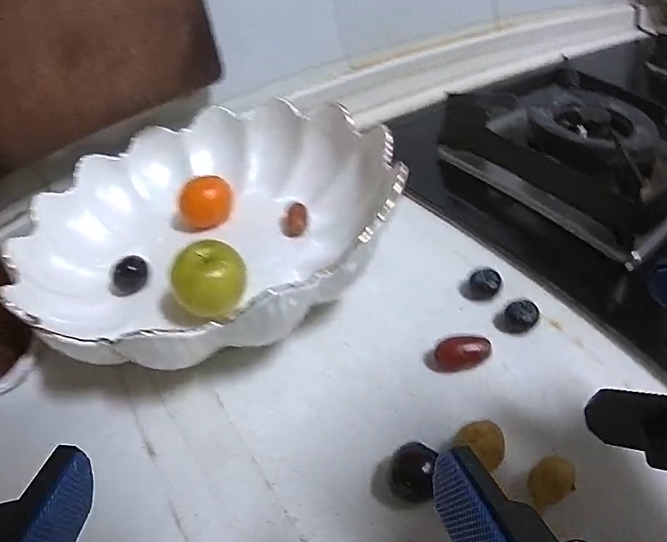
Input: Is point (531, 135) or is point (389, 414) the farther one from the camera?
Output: point (531, 135)
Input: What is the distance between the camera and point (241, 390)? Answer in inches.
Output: 10.8 inches or so.
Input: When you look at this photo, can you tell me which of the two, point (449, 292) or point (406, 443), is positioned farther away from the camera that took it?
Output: My answer is point (449, 292).
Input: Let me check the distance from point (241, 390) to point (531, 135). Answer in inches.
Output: Somewhere around 12.1 inches.
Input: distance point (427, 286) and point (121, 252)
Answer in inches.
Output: I get 9.3 inches.
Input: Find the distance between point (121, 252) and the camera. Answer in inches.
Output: Depth: 14.8 inches.
